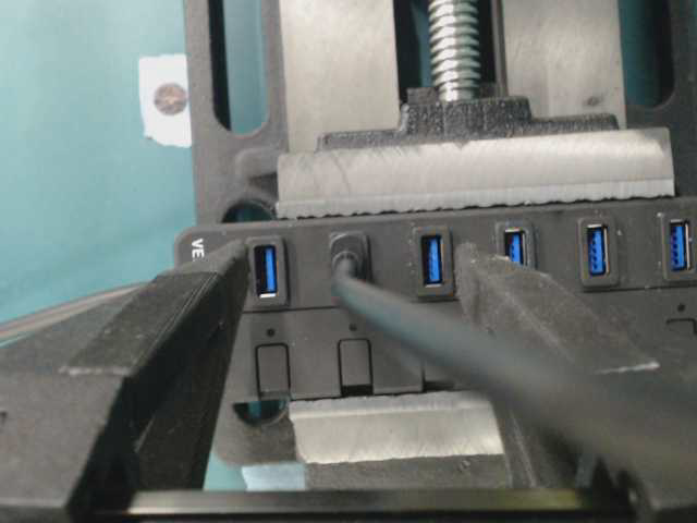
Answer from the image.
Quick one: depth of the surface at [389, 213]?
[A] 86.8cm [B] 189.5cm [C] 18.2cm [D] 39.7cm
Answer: C
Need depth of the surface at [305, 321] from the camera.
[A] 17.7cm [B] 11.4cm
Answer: A
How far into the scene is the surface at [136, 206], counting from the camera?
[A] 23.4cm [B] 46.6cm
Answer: A
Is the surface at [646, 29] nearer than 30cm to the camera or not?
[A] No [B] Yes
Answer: B
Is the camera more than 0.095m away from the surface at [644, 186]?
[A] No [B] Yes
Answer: B
